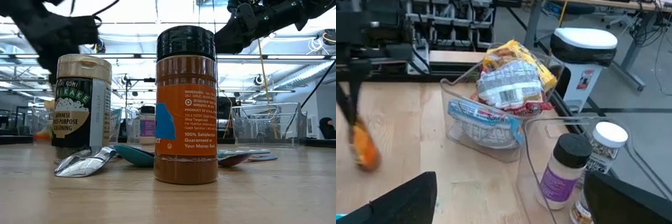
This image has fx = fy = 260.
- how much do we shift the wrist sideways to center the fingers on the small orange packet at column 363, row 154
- 183 millimeters left
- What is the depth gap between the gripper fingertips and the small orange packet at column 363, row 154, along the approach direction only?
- 243 millimeters
